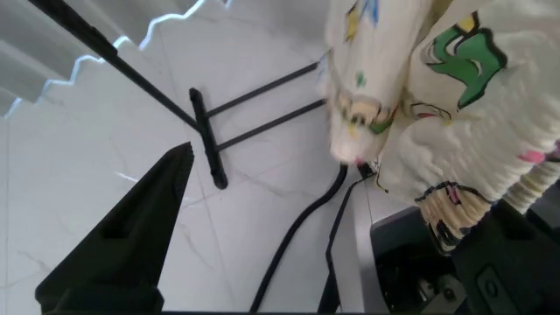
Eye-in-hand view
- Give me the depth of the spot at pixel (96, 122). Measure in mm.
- 1133 mm
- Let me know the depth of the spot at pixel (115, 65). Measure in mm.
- 586 mm
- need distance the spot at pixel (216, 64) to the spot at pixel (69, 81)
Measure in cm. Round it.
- 69 cm
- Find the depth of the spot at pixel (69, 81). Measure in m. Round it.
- 1.22 m
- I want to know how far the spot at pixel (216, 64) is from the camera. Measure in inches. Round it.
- 43 in
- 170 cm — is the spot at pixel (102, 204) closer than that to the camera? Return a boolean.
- true
